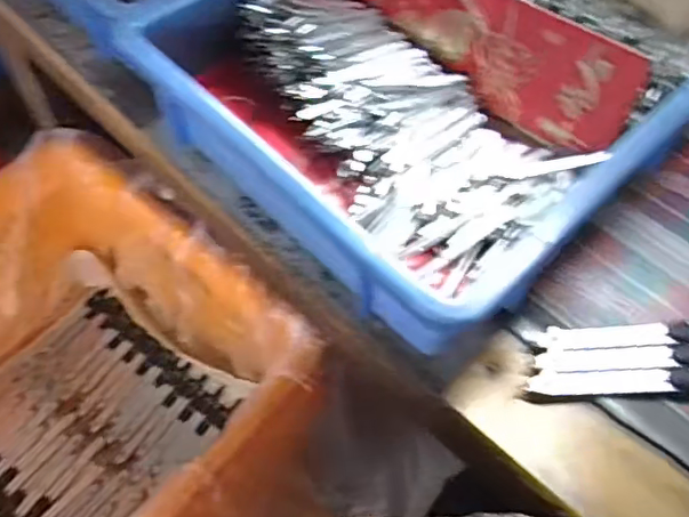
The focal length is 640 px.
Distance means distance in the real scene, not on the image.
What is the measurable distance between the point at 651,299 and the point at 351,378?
0.214 metres

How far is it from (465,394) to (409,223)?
0.105 m

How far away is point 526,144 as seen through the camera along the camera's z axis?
44.5 centimetres

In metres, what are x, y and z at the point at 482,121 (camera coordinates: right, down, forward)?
(0.098, -0.098, 0.451)

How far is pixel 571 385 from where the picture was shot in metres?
0.341

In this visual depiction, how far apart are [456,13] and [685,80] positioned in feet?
0.509

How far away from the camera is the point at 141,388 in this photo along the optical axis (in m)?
0.712

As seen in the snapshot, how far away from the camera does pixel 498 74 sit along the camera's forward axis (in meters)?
0.441

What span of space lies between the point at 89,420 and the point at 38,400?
6.5 centimetres

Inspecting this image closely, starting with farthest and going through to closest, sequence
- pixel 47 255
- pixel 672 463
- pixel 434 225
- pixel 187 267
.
pixel 47 255 > pixel 187 267 > pixel 434 225 > pixel 672 463

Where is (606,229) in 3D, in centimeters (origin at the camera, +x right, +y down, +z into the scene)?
(16.5, -1.9, 41.1)

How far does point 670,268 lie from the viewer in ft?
1.317

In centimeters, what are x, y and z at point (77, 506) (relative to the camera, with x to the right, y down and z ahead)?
(-27.0, 24.8, 64.7)

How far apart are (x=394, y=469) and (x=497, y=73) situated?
37.0cm

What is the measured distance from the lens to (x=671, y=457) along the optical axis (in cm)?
33.5

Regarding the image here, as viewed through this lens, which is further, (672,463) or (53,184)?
(53,184)

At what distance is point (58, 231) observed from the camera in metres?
0.635

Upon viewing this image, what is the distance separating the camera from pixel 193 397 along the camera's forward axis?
0.703 metres

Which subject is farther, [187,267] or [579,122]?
[187,267]

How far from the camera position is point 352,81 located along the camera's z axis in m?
0.416

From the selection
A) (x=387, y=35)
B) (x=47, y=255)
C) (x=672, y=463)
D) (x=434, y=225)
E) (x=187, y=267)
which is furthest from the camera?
(x=47, y=255)

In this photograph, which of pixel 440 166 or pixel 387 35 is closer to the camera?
pixel 440 166

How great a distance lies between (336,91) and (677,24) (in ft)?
0.835
